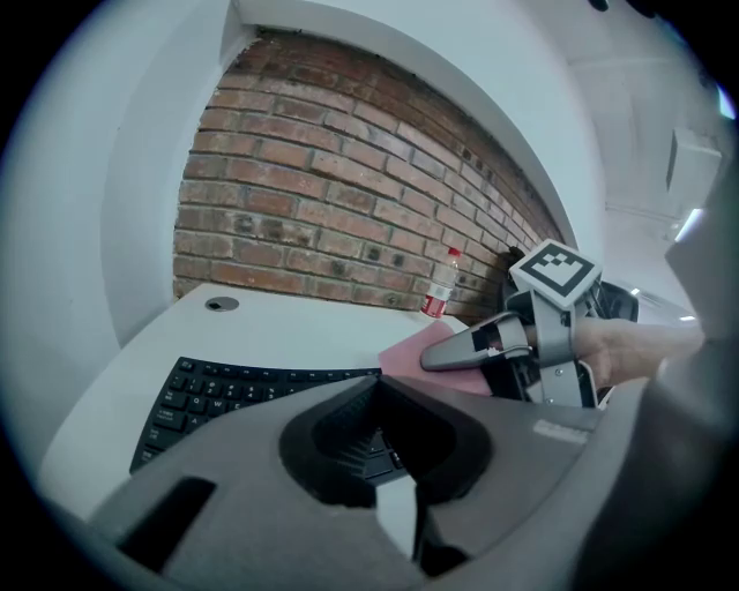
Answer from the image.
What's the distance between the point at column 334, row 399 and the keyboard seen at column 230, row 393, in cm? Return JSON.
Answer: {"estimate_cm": 12.4}
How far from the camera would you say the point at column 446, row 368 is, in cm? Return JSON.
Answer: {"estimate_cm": 15.7}
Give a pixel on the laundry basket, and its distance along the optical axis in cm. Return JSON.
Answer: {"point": null, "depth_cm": null}
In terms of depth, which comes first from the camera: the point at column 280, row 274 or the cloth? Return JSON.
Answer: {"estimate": "cloth"}
